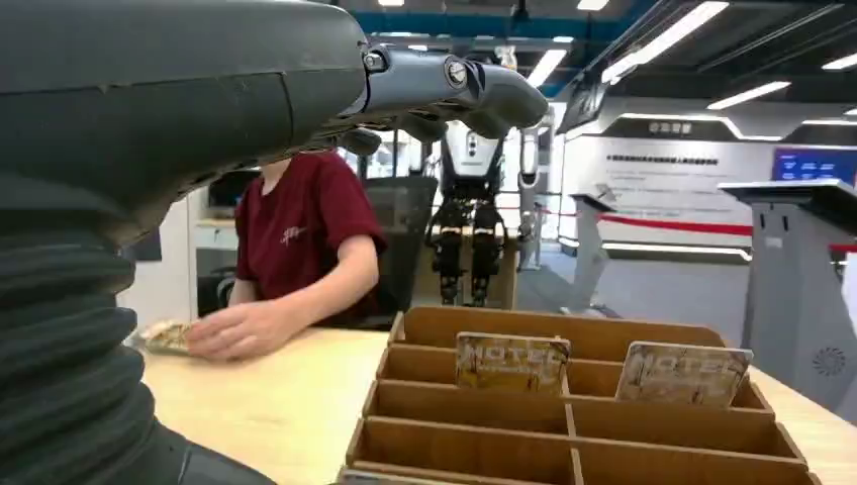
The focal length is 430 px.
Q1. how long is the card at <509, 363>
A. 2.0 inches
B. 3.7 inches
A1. A

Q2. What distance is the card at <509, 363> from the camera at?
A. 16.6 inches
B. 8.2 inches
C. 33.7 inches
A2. B

